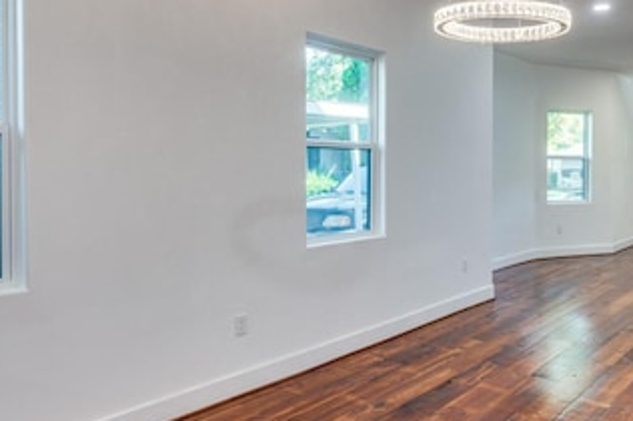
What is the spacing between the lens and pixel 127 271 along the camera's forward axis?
3028 millimetres

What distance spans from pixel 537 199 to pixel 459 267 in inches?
142

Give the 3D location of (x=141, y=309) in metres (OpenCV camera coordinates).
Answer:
(-0.85, 0.49, 3.09)

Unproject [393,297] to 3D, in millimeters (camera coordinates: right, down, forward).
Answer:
(615, 674, 4602)

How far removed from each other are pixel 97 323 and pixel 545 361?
2762 millimetres

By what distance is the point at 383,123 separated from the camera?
4463 millimetres

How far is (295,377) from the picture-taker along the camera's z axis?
3.78m

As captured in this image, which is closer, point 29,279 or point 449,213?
point 29,279

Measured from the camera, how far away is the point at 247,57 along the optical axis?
3.51m

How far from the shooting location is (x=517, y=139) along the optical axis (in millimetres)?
7926

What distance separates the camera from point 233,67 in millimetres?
3445

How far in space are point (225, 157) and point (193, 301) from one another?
2.65 feet

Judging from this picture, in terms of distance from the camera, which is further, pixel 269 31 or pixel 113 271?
pixel 269 31

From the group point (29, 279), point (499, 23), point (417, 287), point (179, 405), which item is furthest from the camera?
point (499, 23)

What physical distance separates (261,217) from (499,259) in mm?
4893

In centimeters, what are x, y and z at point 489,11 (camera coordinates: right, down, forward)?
(84, -96, 276)

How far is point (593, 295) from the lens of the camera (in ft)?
19.1

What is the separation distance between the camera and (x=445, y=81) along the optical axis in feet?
16.4

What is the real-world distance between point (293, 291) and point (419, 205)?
4.89 ft

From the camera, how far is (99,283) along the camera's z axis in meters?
2.94

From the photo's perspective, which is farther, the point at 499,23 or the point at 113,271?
the point at 499,23

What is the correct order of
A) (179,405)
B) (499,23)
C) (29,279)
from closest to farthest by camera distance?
(29,279)
(179,405)
(499,23)

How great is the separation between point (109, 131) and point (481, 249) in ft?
12.3
